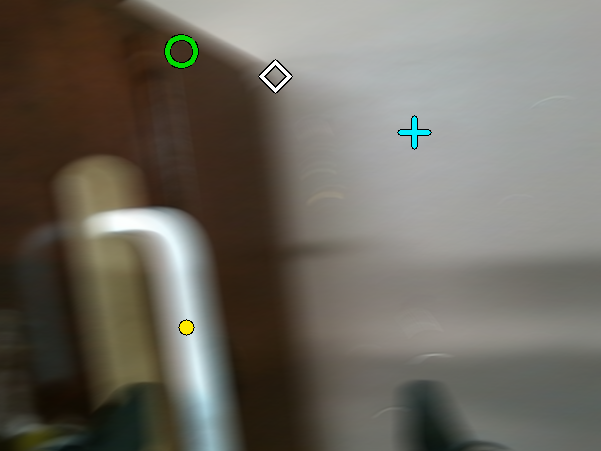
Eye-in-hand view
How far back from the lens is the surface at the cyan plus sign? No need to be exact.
Roughly 26 cm.

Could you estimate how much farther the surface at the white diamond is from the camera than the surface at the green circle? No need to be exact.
Roughly 8 cm.

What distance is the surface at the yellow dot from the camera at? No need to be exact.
Roughly 15 cm.

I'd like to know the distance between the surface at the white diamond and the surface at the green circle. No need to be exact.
Roughly 9 cm.

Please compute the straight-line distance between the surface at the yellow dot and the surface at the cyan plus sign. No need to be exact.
Roughly 18 cm.

